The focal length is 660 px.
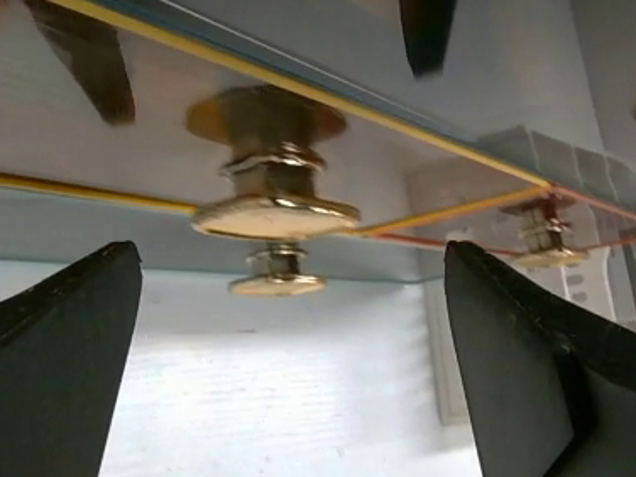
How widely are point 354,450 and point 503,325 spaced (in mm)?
256

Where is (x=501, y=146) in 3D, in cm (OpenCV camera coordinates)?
(4.2, -2.1, 15.1)

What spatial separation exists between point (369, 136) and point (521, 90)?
31 millimetres

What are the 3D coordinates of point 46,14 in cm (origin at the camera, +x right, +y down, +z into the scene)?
(-3.2, -2.7, 7.6)

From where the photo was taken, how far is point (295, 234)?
158 mm

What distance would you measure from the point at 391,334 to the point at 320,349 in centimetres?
6.7

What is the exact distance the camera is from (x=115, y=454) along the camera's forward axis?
0.239 m

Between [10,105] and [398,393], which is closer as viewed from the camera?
[10,105]

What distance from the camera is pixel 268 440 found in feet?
0.977

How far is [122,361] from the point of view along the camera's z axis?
13.9 centimetres

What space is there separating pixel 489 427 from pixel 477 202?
0.102 m

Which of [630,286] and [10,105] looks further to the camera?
[630,286]

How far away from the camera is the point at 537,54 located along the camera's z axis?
0.358 ft

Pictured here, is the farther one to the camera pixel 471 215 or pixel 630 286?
pixel 630 286

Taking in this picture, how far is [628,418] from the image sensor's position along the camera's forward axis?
6.3cm

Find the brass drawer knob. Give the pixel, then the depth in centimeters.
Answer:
[271, 213], 13.7 centimeters

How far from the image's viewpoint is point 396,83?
0.364ft

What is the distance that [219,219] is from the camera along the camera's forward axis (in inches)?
5.37
